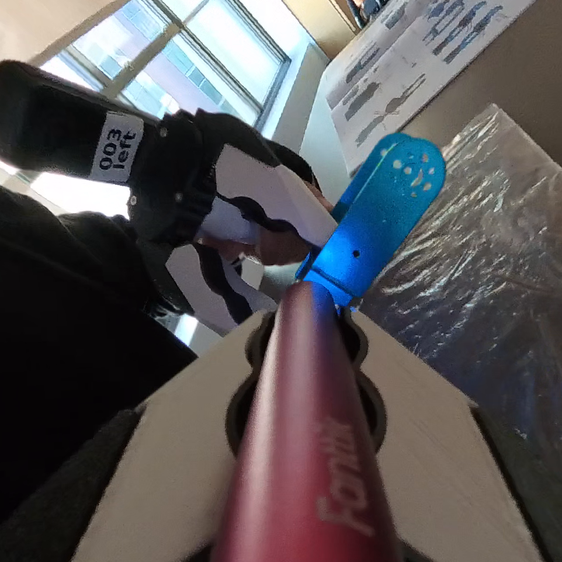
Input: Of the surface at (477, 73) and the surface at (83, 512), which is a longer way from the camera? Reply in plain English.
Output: Of the surface at (477, 73) and the surface at (83, 512), the one with the larger depth is the surface at (477, 73).
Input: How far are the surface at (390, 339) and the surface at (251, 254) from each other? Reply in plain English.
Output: From the surface at (390, 339) to the surface at (251, 254) it is 205 mm.
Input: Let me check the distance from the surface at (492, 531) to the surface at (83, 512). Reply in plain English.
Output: The distance separating the surface at (492, 531) and the surface at (83, 512) is roughly 62 mm.
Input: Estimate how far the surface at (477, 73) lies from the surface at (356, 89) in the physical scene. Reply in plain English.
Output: The 3D distance between the surface at (356, 89) and the surface at (477, 73) comes to 218 mm.
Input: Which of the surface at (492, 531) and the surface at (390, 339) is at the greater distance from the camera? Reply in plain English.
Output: Of the surface at (492, 531) and the surface at (390, 339), the more remote from the camera is the surface at (390, 339).
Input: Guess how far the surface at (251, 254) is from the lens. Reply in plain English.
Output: The distance between the camera and the surface at (251, 254) comes out to 312 mm.
